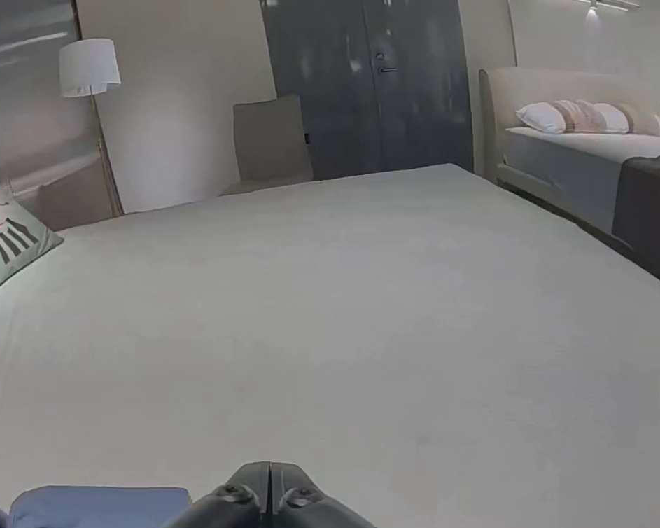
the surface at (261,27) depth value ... 253 cm
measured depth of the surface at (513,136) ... 256 cm
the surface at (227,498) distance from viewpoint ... 8 cm
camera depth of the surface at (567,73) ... 261 cm
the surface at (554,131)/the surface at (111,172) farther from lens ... The surface at (111,172)
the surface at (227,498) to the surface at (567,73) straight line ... 355 cm
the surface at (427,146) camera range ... 298 cm
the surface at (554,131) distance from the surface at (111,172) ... 320 cm
